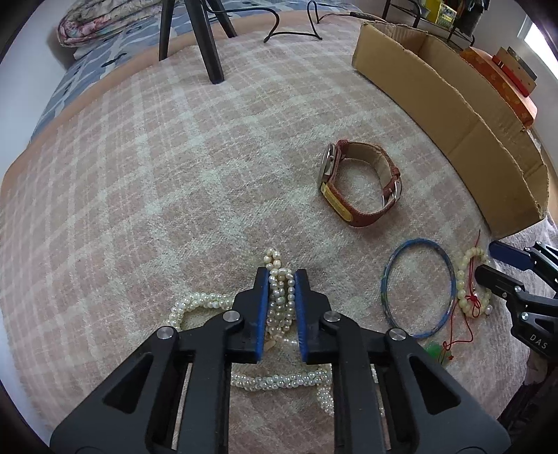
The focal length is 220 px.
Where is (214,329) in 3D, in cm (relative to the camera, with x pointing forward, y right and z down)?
(6.4, -2.2, 3.7)

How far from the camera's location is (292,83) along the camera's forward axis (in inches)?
7.13

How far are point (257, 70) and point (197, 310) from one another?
0.23 metres

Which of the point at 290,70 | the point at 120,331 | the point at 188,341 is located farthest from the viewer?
the point at 290,70

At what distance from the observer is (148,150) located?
152 mm

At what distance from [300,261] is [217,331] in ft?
0.23

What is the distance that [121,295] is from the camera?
0.368ft

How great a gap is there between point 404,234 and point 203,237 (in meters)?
0.13

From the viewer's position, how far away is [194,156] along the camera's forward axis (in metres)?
0.15

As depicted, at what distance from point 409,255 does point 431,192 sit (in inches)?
2.33

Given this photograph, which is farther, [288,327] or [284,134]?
[284,134]

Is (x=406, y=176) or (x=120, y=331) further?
(x=406, y=176)

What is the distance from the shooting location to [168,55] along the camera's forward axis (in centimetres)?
21.5

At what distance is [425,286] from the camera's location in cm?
11.9

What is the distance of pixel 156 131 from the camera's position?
0.16m

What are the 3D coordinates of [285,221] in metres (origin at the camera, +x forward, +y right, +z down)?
(0.133, 0.003, 0.000)

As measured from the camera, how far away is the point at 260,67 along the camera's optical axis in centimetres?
19.2

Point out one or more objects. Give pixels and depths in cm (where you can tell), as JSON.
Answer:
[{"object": "brown leather watch", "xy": [359, 182], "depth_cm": 14.4}, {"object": "black tripod", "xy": [206, 38]}, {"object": "cable", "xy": [293, 33]}, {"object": "white pearl necklace", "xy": [279, 297]}]
